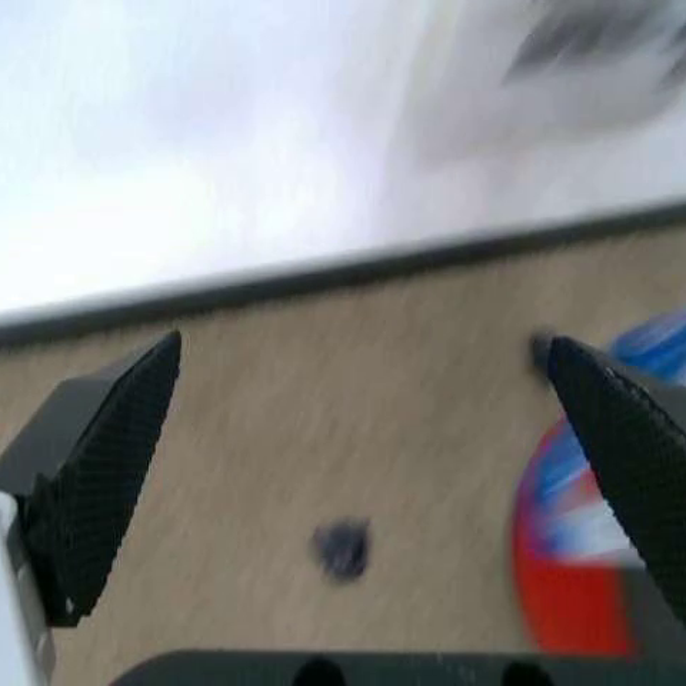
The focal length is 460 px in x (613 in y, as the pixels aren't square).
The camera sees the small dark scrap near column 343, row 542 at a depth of 500mm.
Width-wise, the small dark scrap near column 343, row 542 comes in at 54mm.
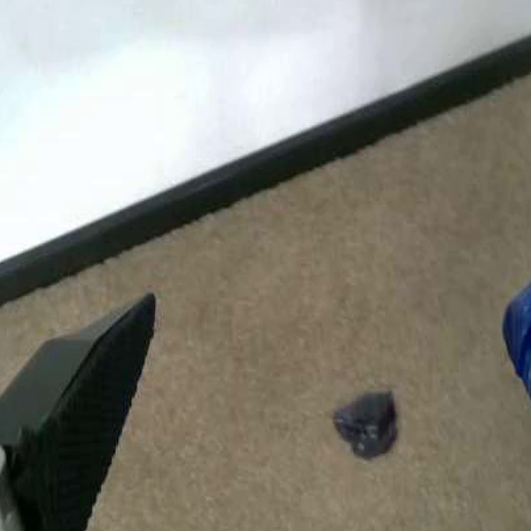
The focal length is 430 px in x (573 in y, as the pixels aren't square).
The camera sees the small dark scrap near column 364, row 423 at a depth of 423mm.
